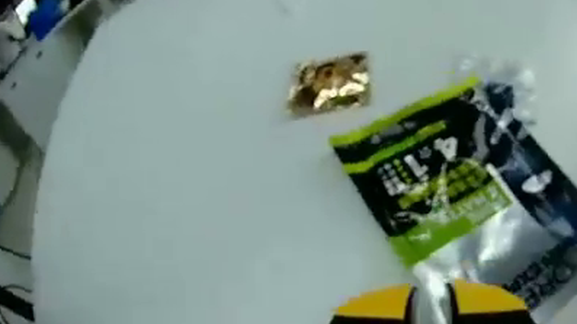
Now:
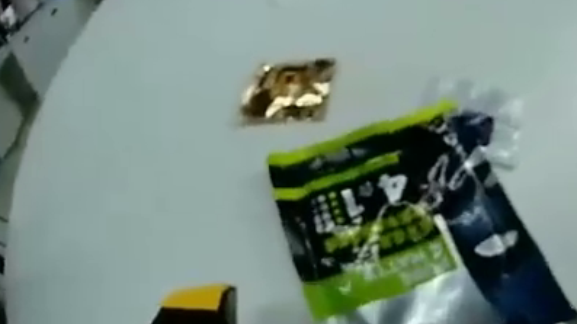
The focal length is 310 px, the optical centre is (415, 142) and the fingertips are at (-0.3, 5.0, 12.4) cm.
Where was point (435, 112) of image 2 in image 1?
[466, 86]
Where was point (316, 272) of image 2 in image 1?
[395, 227]
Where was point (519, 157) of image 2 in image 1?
[537, 115]
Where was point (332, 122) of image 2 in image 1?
[378, 105]
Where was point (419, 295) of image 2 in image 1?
[486, 229]
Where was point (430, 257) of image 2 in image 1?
[489, 197]
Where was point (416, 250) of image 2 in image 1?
[477, 194]
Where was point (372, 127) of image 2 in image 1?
[417, 103]
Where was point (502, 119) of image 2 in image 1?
[518, 86]
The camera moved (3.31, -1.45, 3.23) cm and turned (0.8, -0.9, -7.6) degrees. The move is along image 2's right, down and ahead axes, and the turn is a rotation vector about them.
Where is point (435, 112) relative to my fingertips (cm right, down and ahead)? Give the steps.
Match in image 1: (466, 86)
Lens distortion: small
Corrected for the turn = (466, 86) rotated by (-0.8, 0.9, 7.6) degrees = (478, 98)
Parallax in x = 478 - 435 = 43 px
Pixels from centre = 478 - 415 = 63 px
Depth = (focal length × move right - pixels from centre × move ahead) / parallax = (310 × 3.31 - 63 × 3.23) / 43 = (1026.1 - 203.49) / 43 = 822.61 / 43 = 19.1 cm
Right of the camera = (x - centre x) × depth / focal length = (435 - 415) × 19.1 / 310 = 1.2 cm
Down from the camera = (y - centre y) × depth / focal length = (112 - 142) × 19.1 / 310 = -1.8 cm
Offset = (right, down, depth) - fingertips = (1.2, -1.8, 19.1) - (-0.3, 5.0, 12.4) = (1.5, -6.8, 6.7) cm
Between the fingers? no
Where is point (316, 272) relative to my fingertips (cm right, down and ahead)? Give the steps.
Match in image 1: (395, 227)
Lens distortion: too large to triangulate
Estimated depth ≈ 12.9 cm
Right of the camera ≈ -4.6 cm
Down from the camera ≈ 6.0 cm
Offset = (right, down, depth) - fingertips = (-4.6, 6.0, 12.9) - (-0.3, 5.0, 12.4) = (-4.3, 1.0, 0.5) cm
Between the fingers? maybe
